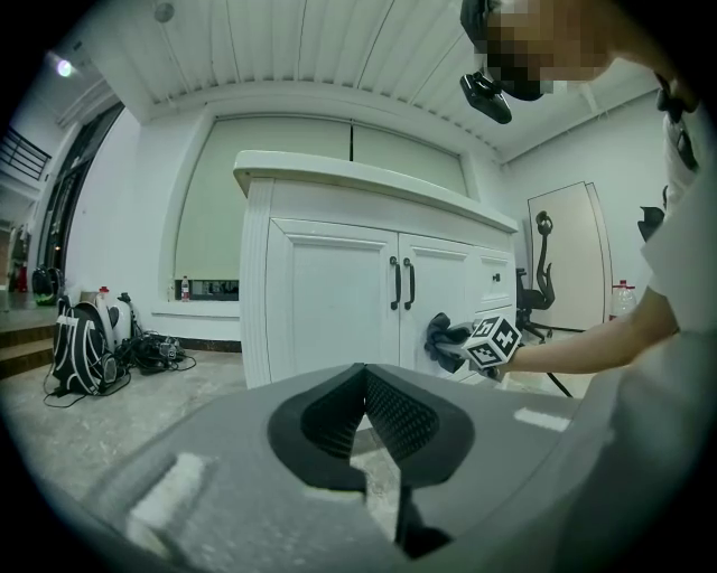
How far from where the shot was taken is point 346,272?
1.128ft

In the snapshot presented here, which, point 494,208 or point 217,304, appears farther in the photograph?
point 494,208

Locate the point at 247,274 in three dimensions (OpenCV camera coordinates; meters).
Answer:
(-0.205, -0.014, 0.272)

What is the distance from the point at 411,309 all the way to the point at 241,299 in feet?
1.182

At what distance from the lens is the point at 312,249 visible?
0.321 metres

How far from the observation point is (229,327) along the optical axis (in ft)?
3.465

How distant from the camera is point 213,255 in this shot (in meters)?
1.187

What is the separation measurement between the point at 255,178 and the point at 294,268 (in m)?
0.204

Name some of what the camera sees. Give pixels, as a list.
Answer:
- office chair [539, 281]
- pale door [583, 253]

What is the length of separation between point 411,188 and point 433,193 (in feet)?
0.227

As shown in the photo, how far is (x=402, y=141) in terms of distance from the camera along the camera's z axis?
5.824 ft

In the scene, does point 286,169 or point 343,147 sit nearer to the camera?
point 286,169

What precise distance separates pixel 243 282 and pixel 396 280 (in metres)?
0.307

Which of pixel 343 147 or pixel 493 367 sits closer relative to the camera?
pixel 493 367

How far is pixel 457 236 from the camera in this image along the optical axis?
45.8cm

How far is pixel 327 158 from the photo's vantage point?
300mm

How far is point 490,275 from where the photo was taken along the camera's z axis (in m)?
0.512

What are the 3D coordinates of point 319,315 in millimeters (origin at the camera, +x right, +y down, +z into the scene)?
(-79, 63, 321)
